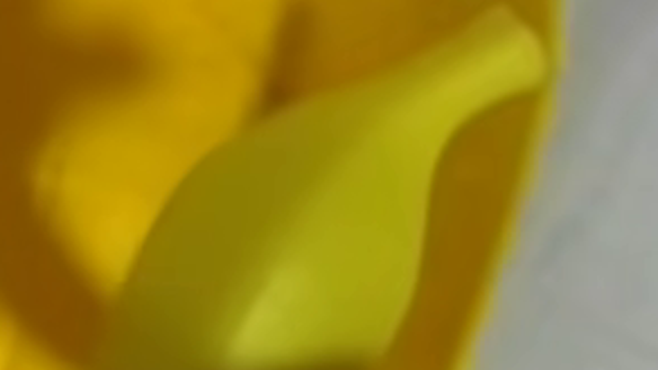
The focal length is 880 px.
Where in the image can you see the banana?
(258, 301)

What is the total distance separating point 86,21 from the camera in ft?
0.885

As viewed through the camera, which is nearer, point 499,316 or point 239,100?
point 239,100

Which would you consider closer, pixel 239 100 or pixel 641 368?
pixel 239 100

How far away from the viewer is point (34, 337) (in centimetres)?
27.5

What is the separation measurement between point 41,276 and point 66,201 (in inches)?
1.03

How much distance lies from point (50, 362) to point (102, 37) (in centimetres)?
10.9

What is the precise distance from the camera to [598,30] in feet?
1.074

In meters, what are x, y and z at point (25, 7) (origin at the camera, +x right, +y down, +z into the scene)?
(-0.095, -0.058, 0.264)

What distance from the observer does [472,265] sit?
192mm

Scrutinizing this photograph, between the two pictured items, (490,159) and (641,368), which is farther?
(641,368)

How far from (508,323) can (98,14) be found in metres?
0.186

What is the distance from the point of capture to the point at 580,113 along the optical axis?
12.89 inches

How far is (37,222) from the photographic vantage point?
0.270m

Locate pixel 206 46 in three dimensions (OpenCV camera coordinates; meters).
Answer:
(-0.039, -0.045, 0.281)

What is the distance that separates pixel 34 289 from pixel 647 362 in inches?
9.69

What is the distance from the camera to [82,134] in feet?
0.893

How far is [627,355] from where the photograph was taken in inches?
13.48
